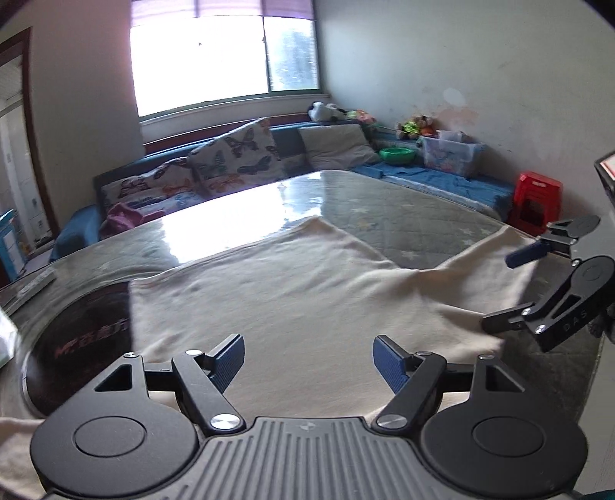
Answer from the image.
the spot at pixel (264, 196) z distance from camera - 0.58 m
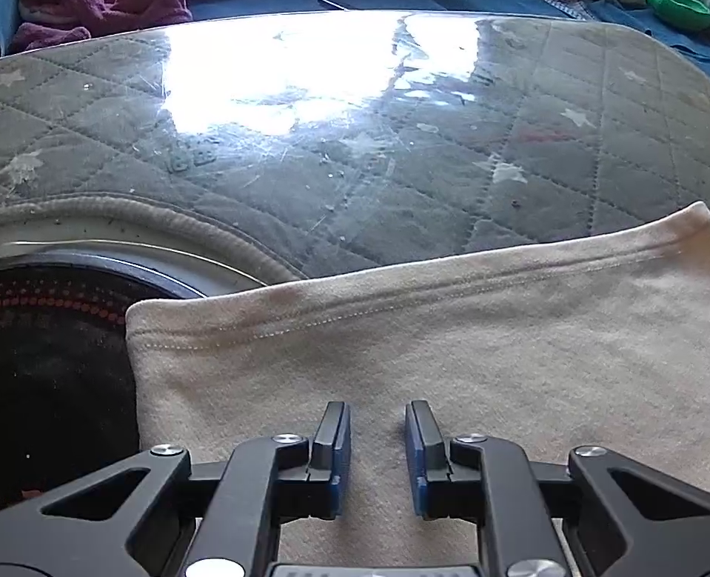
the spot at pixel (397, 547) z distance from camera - 0.14 m
